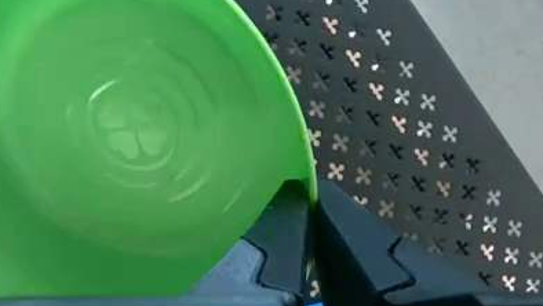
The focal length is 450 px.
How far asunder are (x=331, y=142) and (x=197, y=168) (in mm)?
55

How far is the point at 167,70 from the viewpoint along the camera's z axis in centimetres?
14.0

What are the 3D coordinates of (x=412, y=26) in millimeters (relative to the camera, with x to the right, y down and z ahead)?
(58, -51, 180)

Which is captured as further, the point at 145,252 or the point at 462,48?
the point at 462,48

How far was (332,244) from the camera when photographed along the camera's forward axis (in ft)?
0.275

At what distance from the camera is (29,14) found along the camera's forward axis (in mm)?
124

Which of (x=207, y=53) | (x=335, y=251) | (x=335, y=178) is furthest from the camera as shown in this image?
(x=335, y=178)

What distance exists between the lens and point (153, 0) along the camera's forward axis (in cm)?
12.7

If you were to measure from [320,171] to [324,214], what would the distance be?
86mm

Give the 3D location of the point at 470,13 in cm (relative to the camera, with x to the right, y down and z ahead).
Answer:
(57.4, -40.3, 126.3)

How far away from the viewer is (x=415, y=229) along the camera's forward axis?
179 millimetres

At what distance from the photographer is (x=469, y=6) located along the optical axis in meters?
1.263

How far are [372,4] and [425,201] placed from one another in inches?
3.22

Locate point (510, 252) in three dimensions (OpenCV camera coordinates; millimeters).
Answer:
(99, 41, 186)

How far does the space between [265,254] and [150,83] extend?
9.0 cm

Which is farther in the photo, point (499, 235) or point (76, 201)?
point (499, 235)

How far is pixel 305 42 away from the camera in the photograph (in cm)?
17.3

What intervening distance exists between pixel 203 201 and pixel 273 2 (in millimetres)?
81

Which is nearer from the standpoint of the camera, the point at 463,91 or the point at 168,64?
the point at 168,64

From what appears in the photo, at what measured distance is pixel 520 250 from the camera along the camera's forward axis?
0.187 meters

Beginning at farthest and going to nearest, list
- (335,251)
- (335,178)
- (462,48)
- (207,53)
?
(462,48) → (335,178) → (207,53) → (335,251)

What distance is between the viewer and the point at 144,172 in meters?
0.152
